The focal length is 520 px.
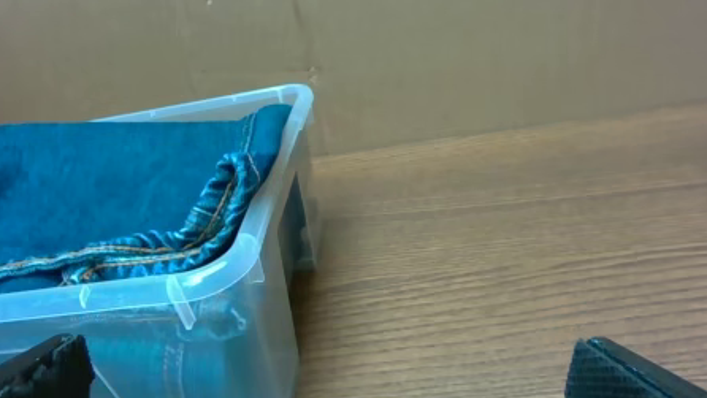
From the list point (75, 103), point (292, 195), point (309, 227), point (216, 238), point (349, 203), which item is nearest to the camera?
point (216, 238)

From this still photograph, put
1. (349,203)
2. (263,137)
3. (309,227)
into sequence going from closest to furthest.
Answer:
(263,137) → (309,227) → (349,203)

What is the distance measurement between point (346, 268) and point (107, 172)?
204 millimetres

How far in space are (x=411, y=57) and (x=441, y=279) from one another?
28.9 centimetres

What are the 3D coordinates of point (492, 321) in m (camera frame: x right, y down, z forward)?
(0.092, 0.081, 0.349)

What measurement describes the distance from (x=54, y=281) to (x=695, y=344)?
361 mm

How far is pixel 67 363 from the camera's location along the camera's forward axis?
3.41 inches

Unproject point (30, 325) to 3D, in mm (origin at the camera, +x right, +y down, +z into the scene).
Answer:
(-146, 57, 227)

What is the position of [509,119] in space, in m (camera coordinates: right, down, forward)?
(0.182, -0.093, 0.606)

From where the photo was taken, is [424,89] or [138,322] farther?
[424,89]

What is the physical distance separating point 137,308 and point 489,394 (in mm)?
200

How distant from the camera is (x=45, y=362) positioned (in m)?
0.080

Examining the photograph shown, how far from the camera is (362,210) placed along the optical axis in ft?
1.663

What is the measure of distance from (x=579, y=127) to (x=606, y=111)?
48 millimetres

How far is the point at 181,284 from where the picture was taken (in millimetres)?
216

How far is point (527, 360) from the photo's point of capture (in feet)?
1.039

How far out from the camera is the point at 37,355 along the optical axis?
7.9 centimetres

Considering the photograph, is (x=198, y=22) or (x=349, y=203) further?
(x=198, y=22)

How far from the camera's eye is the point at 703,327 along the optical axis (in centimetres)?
31.6

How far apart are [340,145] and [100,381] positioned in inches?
16.67

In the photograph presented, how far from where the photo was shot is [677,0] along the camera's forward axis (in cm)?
53.7

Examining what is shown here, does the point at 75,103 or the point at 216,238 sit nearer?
the point at 216,238

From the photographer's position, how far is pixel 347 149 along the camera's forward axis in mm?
638
